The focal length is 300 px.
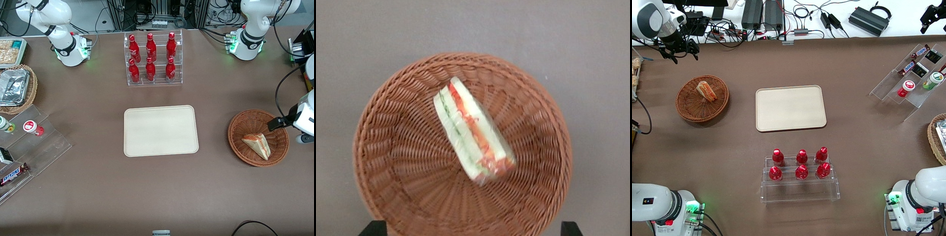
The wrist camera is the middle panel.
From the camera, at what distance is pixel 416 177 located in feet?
1.46

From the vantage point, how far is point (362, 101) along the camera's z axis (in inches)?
17.58

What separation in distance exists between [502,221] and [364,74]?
29.6 cm

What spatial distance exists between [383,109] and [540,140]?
0.724ft

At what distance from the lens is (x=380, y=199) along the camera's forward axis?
0.42 meters

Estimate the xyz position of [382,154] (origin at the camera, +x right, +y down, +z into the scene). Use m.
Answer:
(-0.129, 0.053, 0.433)

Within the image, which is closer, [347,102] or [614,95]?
[614,95]

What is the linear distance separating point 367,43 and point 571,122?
31.5 centimetres

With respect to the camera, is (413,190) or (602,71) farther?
(413,190)

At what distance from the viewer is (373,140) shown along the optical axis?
0.41 metres

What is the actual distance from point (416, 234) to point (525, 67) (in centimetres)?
28.7

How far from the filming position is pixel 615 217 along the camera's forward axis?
44.4 cm

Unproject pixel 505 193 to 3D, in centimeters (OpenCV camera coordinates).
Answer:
(4.9, 11.2, 43.4)

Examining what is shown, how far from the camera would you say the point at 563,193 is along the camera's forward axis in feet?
1.26

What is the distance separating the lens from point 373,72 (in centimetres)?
44.0

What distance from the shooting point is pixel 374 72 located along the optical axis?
0.44 m

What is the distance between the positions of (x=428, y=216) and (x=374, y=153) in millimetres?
124

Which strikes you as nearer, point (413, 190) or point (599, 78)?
point (599, 78)

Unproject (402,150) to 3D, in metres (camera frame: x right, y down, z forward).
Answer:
(-0.103, 0.049, 0.442)

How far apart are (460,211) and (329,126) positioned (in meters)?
0.23

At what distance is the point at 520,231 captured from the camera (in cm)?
40.7
